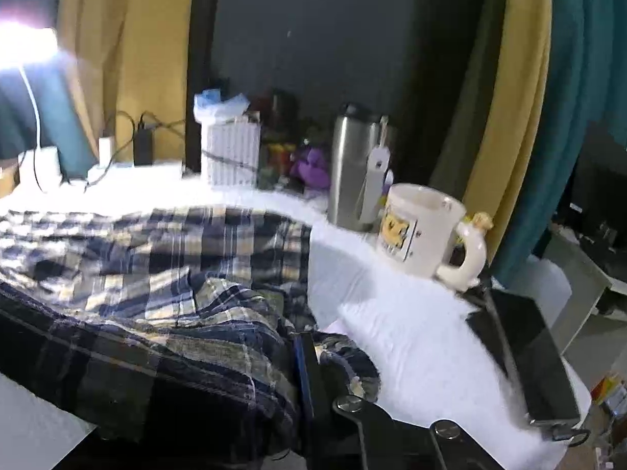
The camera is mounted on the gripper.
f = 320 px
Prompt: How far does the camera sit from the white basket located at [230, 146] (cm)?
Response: Approx. 48.7 centimetres

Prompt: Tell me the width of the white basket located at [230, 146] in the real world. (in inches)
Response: Approx. 3.7 inches

